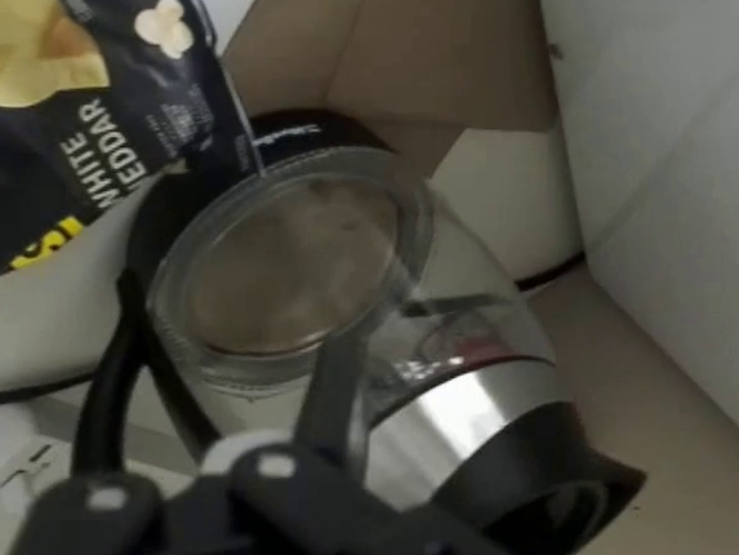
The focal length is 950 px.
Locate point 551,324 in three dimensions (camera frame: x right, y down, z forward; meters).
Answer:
(0.129, 0.033, 0.663)

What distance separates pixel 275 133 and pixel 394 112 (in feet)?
0.27

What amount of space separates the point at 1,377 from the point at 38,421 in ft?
0.09

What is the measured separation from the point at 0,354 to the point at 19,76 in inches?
7.09

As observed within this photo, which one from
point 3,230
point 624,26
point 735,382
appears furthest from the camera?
point 735,382

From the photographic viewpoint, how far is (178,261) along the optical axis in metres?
0.43

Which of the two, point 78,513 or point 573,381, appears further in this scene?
point 573,381

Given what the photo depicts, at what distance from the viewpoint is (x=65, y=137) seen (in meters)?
0.33

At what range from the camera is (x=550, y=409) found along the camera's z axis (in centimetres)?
36.0

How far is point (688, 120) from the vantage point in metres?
0.41

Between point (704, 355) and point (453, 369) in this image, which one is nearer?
point (453, 369)

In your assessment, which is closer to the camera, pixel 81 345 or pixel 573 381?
pixel 81 345

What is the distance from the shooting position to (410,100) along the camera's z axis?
0.48 metres

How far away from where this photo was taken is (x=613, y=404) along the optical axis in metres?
0.62

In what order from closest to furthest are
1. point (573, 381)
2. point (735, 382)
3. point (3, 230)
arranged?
point (3, 230) → point (735, 382) → point (573, 381)

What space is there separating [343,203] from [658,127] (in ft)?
0.51

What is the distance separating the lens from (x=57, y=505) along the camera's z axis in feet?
0.36

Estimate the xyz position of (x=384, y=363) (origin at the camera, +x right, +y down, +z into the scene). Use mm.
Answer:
(6, 33, 363)

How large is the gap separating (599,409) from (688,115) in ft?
0.89

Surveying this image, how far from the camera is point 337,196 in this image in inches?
16.29

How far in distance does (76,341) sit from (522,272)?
30.6cm

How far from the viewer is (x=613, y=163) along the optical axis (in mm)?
514

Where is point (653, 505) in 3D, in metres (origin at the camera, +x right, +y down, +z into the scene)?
(0.178, 0.143, 0.584)
